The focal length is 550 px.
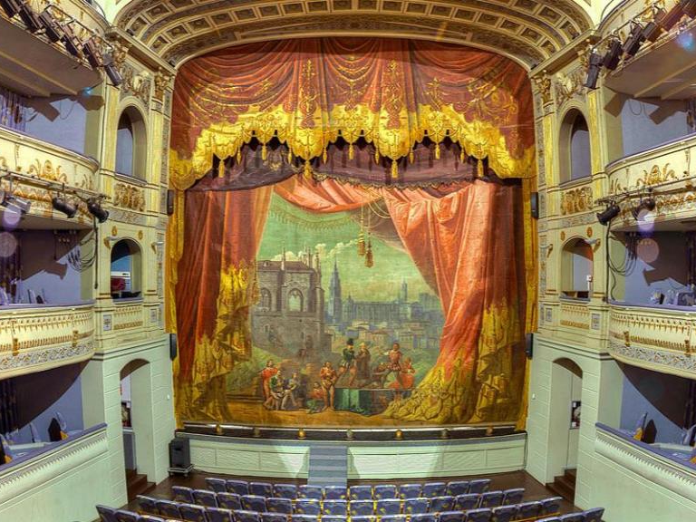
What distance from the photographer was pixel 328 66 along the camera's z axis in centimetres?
1647

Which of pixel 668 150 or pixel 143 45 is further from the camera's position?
pixel 143 45

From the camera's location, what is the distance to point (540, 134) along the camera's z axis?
622 inches

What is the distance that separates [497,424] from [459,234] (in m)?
5.70

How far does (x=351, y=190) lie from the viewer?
54.7ft

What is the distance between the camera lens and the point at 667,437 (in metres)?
13.0

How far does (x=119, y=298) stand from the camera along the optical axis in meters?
14.8

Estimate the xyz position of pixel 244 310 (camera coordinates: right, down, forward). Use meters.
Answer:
(-3.08, 1.47, 16.49)

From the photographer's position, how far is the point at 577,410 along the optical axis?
15.7 m

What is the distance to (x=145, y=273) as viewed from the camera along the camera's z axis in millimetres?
15128

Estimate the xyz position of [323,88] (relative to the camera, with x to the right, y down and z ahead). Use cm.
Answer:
(-73, -509, 1636)

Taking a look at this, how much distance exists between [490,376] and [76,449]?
11.0 metres

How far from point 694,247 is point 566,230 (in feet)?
9.78

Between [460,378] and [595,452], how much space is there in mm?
4323

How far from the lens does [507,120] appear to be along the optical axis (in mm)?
16313

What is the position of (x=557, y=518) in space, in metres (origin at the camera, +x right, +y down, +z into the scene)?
(3.96, 4.86, 10.45)

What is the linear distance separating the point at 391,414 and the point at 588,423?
5.43 m

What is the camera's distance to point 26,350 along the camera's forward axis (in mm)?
11029

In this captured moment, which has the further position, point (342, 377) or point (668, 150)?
point (342, 377)

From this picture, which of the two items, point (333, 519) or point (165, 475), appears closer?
point (333, 519)

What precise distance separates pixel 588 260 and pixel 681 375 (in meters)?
4.88
